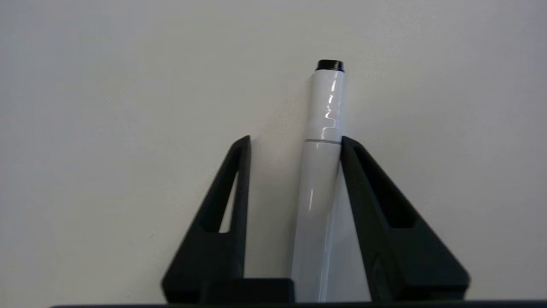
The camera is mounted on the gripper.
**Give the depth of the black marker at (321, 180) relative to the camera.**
About 0.122 m.

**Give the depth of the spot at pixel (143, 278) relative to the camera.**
About 0.130 m.

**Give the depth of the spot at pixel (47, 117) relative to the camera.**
About 0.137 m.

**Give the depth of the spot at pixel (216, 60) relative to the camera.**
About 0.136 m.

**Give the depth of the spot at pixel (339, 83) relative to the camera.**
About 0.124 m.

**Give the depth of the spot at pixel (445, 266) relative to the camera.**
About 0.064 m.

